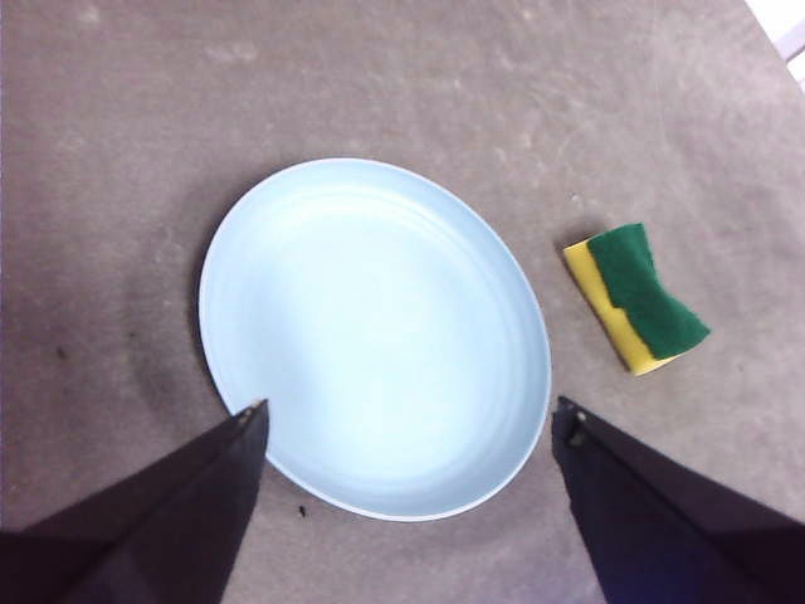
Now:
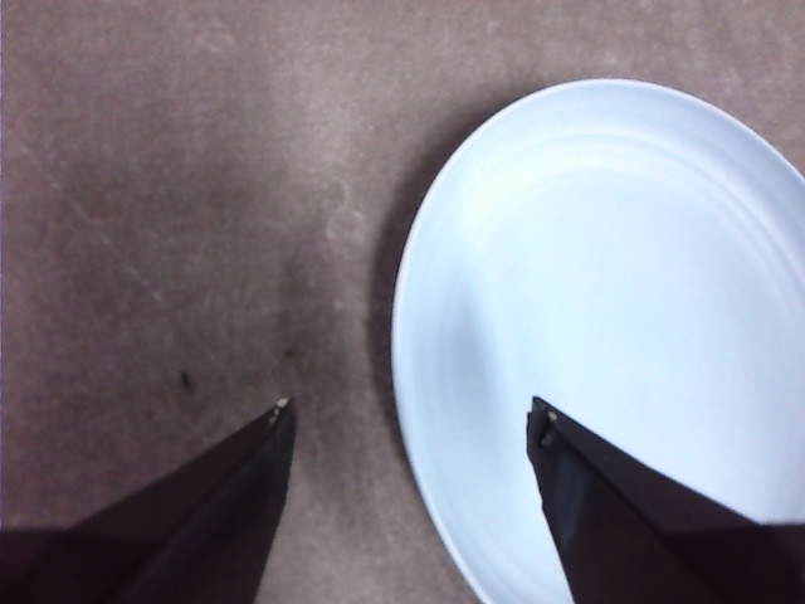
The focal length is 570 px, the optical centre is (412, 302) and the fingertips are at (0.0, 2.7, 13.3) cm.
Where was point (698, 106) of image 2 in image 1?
[414, 177]
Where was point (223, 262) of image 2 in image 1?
[83, 279]
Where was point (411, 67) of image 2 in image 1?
[212, 154]
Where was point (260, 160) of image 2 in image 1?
[107, 215]
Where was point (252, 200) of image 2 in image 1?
[102, 240]
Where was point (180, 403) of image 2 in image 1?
[57, 366]
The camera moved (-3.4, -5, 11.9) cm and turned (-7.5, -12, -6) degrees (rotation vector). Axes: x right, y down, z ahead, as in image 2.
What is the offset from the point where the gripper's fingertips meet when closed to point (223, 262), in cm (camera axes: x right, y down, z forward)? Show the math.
Same point in image 1: (83, 279)
Lens distortion: small
With the camera's turn undone = (83, 279) rotated by (7.5, 12, 6) degrees = (230, 183)
Shift in y = 183 - 262 = -79 px
Pixels from centre = 183 - 302 = -119 px
Depth = (focal length * move down - pixels from centre * move ahead) / shift = (570 * (-5) - (-119) * 11.9) / (-79) = (-2850 - (-1416.1)) / (-79) = -1433.9 / (-79) = 18.2 cm
Right of the camera = (x - centre x) * depth / focal length = (223 - 412) * 18.2 / 570 = -6.0 cm
Down from the camera = (y - centre y) * depth / focal length = (262 - 302) * 18.2 / 570 = -1.3 cm
From the fingertips = (right, down, depth) - fingertips = (-6.0, -1.3, 18.2) - (0.0, 2.7, 13.3) = (-6.0, -4.0, 4.9) cm
Between the fingers? no
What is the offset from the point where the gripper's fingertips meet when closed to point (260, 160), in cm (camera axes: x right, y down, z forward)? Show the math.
Same point in image 1: (107, 215)
Lens distortion: small
With the camera's turn undone = (107, 215) rotated by (7.5, 12, 6) degrees = (254, 123)
Shift in y = 123 - 160 = -37 px
Pixels from centre = 123 - 302 = -179 px
Depth = (focal length * move down - pixels from centre * move ahead) / shift = (570 * (-5) - (-179) * 11.9) / (-37) = (-2850 - (-2130.1)) / (-37) = -719.9 / (-37) = 19.5 cm
Right of the camera = (x - centre x) * depth / focal length = (260 - 412) * 19.5 / 570 = -5.2 cm
Down from the camera = (y - centre y) * depth / focal length = (160 - 302) * 19.5 / 570 = -4.9 cm
From the fingertips = (right, down, depth) - fingertips = (-5.2, -4.9, 19.5) - (0.0, 2.7, 13.3) = (-5.2, -7.6, 6.2) cm
Between the fingers? no
